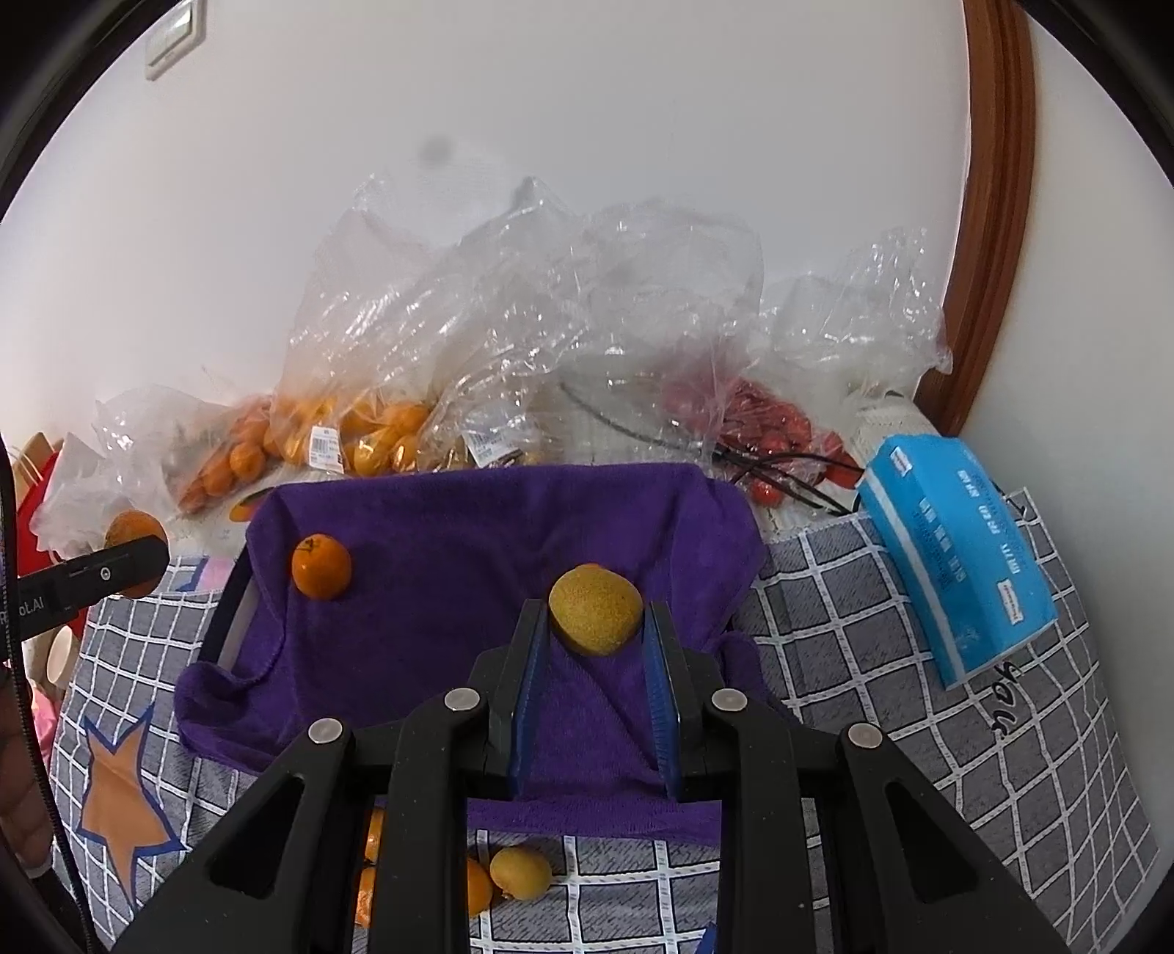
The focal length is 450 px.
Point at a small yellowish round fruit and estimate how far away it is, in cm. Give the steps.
Pixel: (596, 610)
Edges: (562, 576), (626, 640)
Span in the image = √((626 − 562)² + (640 − 576)²) = 91 px
Physical span ≈ 2.4 cm
Distance from the camera = focal length × physical span ÷ span in the image = 450 × 2.4 ÷ 91 = 11.9 cm
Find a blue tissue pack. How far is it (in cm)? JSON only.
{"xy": [980, 594], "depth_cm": 17.0}
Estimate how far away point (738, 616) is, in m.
0.240
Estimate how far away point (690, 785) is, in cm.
6.2
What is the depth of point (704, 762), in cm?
6.5
